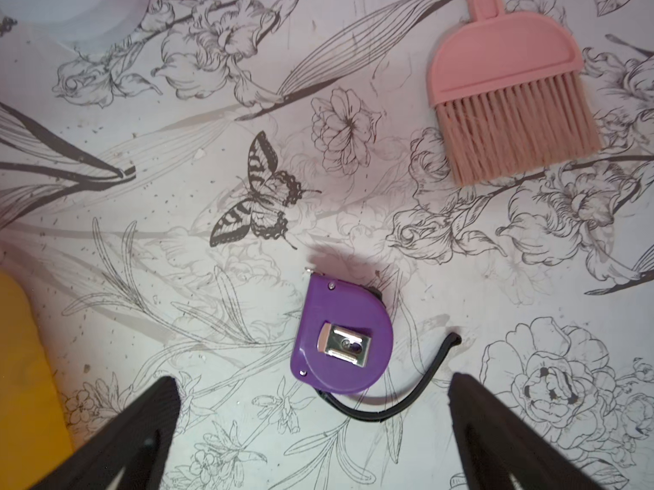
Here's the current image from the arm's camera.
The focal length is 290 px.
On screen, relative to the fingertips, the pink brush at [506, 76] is higher.
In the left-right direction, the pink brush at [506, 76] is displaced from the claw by 14.7 cm to the right.
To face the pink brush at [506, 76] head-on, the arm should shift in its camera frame up.
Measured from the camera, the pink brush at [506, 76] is 22.2 cm away.
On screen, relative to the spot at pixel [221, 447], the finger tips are higher.
